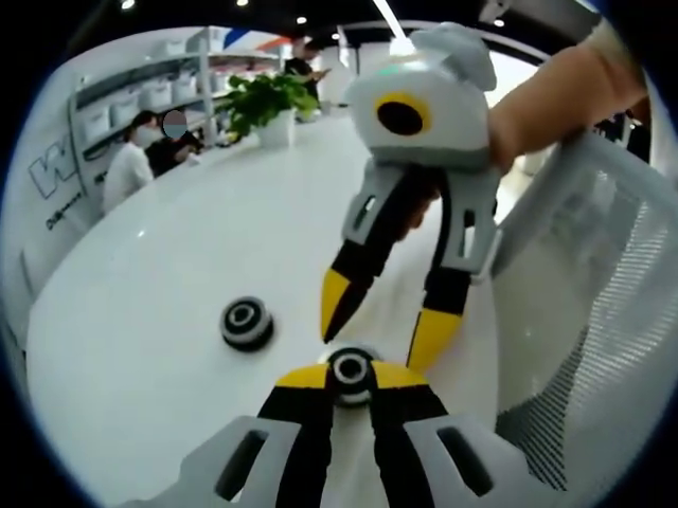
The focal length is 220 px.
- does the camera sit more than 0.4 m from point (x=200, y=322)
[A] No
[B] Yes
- A
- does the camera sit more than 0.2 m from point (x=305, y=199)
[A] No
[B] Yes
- B
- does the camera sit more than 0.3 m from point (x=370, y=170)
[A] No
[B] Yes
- A
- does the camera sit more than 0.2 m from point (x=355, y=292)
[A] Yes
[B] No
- B
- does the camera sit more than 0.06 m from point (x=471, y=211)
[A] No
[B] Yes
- B
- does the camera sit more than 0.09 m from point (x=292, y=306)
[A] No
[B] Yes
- B
